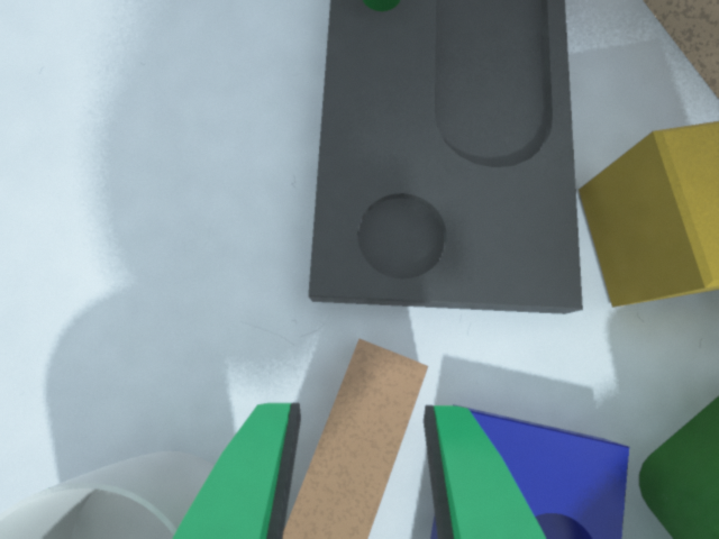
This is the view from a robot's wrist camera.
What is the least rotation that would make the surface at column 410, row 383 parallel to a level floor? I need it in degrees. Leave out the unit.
0
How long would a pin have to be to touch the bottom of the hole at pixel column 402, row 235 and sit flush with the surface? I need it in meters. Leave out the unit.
0.004
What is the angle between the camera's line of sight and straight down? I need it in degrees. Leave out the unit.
12
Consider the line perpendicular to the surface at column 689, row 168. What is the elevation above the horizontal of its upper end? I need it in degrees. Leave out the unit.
90
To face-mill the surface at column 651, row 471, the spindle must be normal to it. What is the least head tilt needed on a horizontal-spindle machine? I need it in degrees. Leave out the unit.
0
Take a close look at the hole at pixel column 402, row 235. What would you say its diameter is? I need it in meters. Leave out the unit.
0.029
